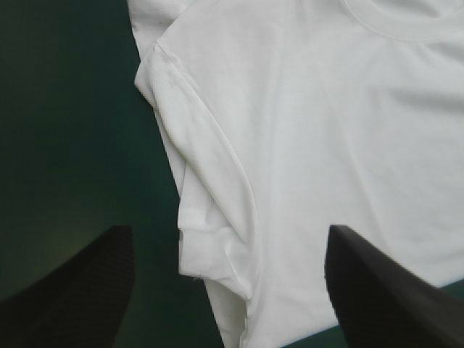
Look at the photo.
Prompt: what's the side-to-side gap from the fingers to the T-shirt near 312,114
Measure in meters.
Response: 0.076 m to the right

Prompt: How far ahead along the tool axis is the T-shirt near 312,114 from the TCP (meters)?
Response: 0.216 m

